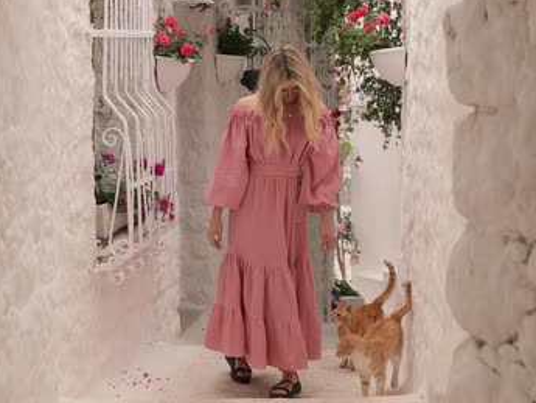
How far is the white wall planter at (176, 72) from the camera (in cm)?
538.7
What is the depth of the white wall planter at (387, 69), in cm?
470.3
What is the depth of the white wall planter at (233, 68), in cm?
716.4
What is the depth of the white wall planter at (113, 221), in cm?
444.9
